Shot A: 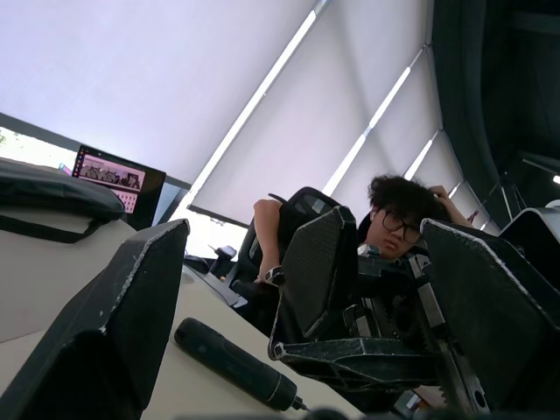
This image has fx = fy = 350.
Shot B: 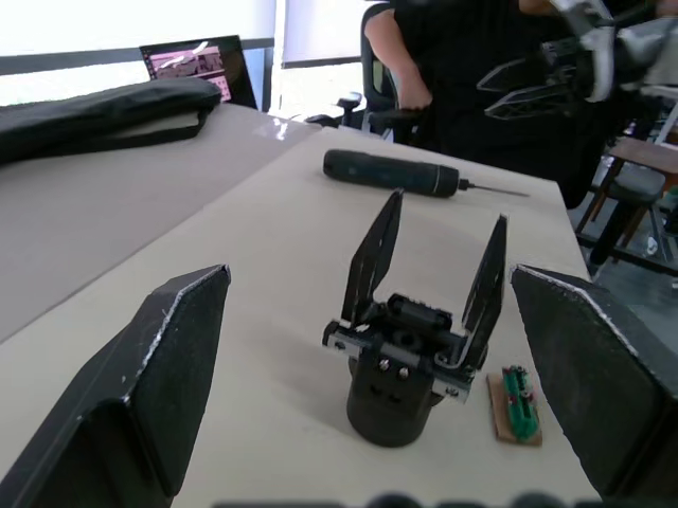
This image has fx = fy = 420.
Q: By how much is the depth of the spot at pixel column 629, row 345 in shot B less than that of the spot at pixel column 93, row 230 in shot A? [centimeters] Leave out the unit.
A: 49.9
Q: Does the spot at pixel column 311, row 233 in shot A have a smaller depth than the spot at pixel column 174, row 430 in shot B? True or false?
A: false
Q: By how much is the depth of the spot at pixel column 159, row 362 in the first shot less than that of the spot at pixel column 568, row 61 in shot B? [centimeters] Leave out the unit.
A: 31.3
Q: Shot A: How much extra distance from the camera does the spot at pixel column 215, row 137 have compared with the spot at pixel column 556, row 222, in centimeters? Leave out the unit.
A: 134.1
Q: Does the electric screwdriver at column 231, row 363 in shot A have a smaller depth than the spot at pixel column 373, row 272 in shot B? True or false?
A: false
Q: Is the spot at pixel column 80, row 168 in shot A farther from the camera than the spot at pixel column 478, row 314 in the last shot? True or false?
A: true
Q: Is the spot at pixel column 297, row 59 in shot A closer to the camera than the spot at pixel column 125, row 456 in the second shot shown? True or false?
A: false
